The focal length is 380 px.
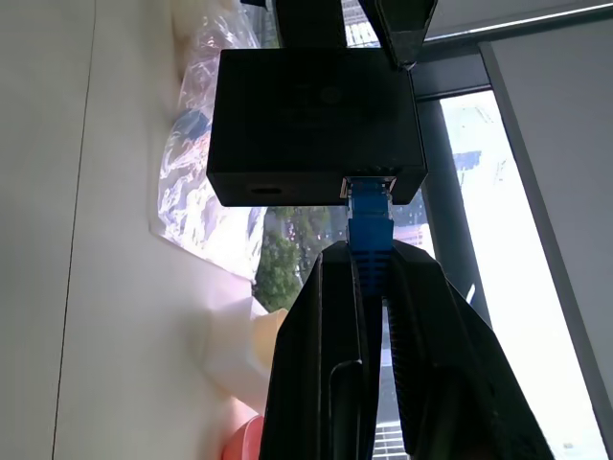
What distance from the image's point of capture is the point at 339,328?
0.065 m

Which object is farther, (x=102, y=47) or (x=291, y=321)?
(x=102, y=47)

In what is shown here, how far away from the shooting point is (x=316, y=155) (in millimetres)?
98

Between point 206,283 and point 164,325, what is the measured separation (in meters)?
0.104

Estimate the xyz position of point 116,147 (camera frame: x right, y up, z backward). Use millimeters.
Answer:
(-157, 70, -319)

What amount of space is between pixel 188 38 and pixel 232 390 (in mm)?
413

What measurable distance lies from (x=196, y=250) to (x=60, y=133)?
21.0cm

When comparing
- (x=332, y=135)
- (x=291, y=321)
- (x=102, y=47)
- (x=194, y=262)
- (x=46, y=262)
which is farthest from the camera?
(x=194, y=262)

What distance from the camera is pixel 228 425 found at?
454mm

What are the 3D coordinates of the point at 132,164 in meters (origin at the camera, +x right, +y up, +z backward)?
(-0.153, 0.059, -0.341)

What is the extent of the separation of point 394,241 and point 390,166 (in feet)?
0.064

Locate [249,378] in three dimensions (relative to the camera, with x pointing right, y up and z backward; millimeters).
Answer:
(-54, -153, -389)

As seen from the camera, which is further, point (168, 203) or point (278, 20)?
point (168, 203)

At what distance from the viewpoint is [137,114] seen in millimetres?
354

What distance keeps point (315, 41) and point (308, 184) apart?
0.179 feet

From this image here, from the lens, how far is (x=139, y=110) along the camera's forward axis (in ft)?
1.168

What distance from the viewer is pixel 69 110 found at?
0.884 feet

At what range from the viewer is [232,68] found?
0.358 feet

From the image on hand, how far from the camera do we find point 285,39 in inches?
5.03

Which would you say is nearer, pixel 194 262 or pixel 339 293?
pixel 339 293

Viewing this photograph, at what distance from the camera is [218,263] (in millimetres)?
502

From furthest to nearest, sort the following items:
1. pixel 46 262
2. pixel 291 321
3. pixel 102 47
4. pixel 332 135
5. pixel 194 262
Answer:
pixel 194 262 > pixel 102 47 > pixel 46 262 > pixel 332 135 > pixel 291 321

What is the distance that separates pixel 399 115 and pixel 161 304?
322 millimetres
